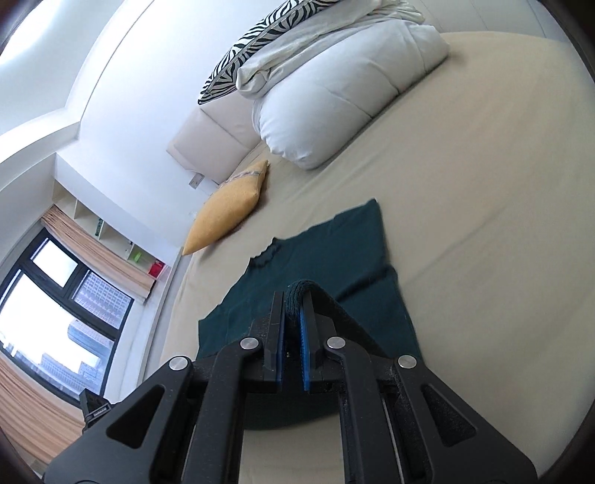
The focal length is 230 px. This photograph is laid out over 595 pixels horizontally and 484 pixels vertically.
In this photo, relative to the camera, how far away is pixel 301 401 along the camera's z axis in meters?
0.26

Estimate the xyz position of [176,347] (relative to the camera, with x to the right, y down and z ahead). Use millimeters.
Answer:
(-441, 407, 734)

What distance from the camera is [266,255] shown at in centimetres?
58.9

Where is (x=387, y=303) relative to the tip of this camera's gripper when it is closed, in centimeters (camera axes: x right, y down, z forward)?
(12.3, 4.3, 14.1)

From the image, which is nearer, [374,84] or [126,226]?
[374,84]

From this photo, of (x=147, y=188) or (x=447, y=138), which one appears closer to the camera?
(x=447, y=138)

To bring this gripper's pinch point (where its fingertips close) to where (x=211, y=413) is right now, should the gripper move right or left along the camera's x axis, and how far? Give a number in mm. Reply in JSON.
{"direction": "left", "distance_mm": 23}

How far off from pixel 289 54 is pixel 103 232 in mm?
3126

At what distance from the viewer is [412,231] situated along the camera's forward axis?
302 millimetres

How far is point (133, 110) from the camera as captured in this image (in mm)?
1693

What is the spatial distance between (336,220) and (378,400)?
0.41 meters

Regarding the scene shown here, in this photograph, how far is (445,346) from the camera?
0.18 meters

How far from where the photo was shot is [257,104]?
645mm

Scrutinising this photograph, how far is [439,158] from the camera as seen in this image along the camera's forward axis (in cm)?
32.2

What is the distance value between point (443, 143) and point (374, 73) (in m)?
0.28

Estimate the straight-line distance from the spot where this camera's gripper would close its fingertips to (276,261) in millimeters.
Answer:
413

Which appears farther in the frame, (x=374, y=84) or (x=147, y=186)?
(x=147, y=186)

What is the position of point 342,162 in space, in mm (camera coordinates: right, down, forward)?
(133, -206, 564)

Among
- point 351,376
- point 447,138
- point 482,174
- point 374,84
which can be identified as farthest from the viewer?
point 374,84

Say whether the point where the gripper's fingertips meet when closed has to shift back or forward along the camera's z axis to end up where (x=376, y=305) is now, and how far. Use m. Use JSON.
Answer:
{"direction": "forward", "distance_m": 0.151}

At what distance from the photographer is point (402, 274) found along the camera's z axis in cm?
28.1

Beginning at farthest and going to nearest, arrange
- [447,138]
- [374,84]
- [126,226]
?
[126,226]
[374,84]
[447,138]

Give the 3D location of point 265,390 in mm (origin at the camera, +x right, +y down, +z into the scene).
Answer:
(-9, 51, 67)

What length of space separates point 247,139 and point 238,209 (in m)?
1.28

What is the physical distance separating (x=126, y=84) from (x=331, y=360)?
283.0cm

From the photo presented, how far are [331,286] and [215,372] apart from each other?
31.2 centimetres

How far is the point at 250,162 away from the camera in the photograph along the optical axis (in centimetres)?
163.1
